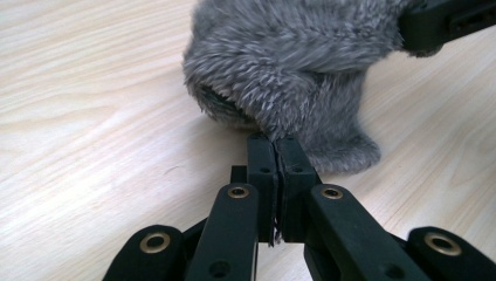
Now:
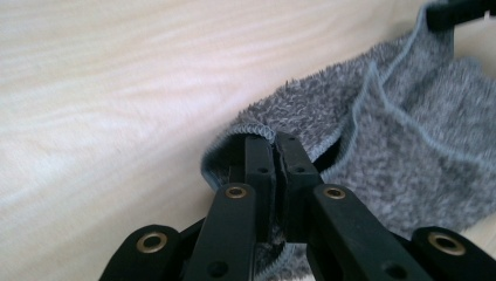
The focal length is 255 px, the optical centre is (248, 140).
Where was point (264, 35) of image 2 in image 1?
[163, 52]
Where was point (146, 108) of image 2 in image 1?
[5, 139]
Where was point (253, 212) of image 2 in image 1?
on the gripper
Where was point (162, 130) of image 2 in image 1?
[17, 161]
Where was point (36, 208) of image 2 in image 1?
out of view
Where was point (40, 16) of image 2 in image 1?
out of view
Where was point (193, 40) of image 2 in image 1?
[78, 67]
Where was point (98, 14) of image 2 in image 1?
out of view
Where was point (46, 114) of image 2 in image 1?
out of view
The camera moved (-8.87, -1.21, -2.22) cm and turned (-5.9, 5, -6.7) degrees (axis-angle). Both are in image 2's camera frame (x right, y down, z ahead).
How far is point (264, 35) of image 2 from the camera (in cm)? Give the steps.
Match in image 1: (163, 52)
Lens distortion: small
Without the rotation = (163, 52) rotated by (5.9, -5, 6.7) degrees = (146, 6)
Shift in x = 146 − 264 = -118 px
Pixels from centre = 146 − 248 = -102 px
Depth = (focal length × move right − pixels from centre × move ahead) / shift = (255 × (-8.87) − (-102) × (-2.22)) / (-118) = (-2261.85 − 226.44) / (-118) = -2488.29 / (-118) = 21.1 cm
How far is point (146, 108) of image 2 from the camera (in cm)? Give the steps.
Match in image 1: (5, 139)
Lens distortion: small
Without the rotation = (5, 139) rotated by (5.9, -5, 6.7) degrees = (-41, 78)
Shift in x = -41 − 146 = -187 px
Pixels from centre = -41 − 248 = -289 px
Depth = (focal length × move right − pixels from centre × move ahead) / shift = (255 × (-8.87) − (-289) × (-2.22)) / (-187) = (-2261.85 − 641.58) / (-187) = -2903.43 / (-187) = 15.5 cm
